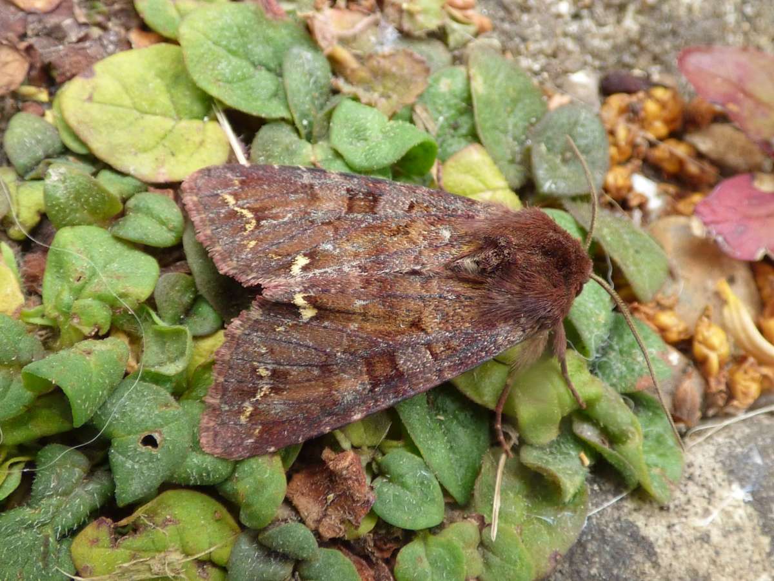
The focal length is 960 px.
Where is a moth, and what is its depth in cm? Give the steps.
Pixel: (367, 295)
Opposite edges: (228, 326), (591, 265)
Size in the image = √((591 − 228)² + (326 − 265)²) = 368 px
True size ≈ 1.9 cm
Distance = focal length × true size / size in the image = 960 × 1.9 / 368 = 5.0 cm
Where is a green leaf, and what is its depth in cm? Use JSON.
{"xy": [146, 115], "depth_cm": 5.2}
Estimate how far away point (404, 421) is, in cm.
4.9
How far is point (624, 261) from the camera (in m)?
0.05
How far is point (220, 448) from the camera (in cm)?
4.5
